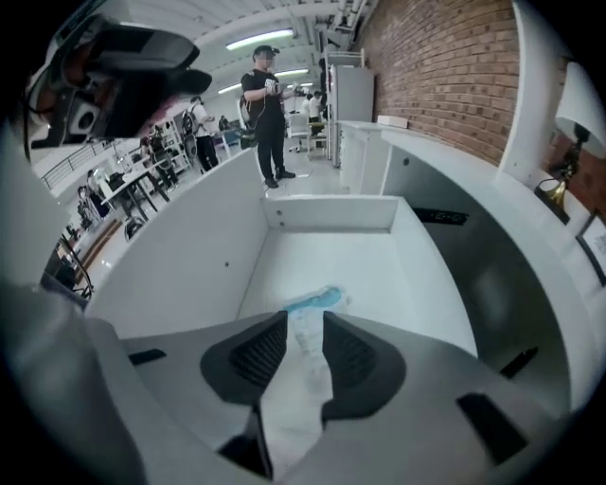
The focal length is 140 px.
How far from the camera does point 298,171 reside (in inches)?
89.08

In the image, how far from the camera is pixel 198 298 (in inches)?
5.18

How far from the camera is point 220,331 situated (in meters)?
0.060

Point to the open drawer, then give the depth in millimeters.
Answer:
(188, 255), 125 millimeters

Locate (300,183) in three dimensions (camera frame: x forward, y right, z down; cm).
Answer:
(194.4, -6.3, -83.6)

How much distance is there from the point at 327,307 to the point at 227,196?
214 millimetres

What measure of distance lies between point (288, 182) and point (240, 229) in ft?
6.495

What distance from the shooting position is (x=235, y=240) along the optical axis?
0.688 feet

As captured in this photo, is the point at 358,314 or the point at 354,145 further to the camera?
the point at 354,145

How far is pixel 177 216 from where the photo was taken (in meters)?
0.112

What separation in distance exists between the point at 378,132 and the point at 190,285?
0.901 metres

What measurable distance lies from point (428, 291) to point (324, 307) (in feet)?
0.478

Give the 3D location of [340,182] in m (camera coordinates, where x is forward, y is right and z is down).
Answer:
(1.819, 0.476, -0.807)

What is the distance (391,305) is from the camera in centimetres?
19.1

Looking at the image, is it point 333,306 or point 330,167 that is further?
point 330,167

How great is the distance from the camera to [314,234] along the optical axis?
308mm

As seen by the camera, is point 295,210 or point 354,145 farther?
point 354,145

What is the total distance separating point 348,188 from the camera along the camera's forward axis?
5.574ft
